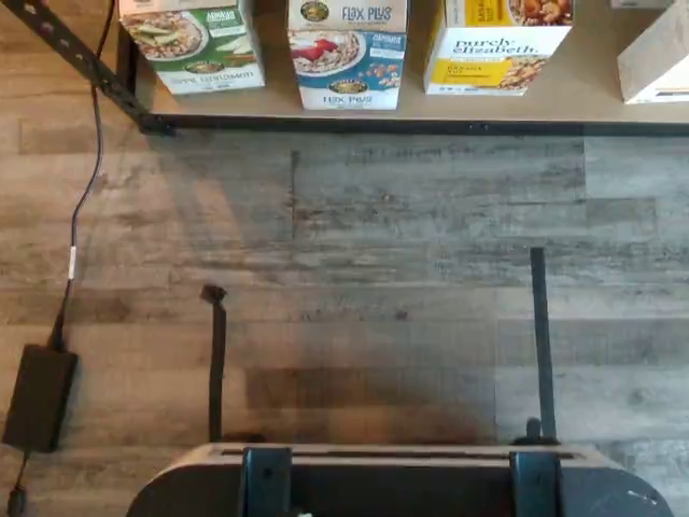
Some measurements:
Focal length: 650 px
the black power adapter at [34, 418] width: 7 cm
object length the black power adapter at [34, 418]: 14 cm
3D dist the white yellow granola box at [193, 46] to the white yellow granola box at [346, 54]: 18 cm
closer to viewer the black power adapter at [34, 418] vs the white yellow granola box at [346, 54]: the white yellow granola box
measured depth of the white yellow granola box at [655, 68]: 79 cm
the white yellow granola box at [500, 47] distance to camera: 72 cm
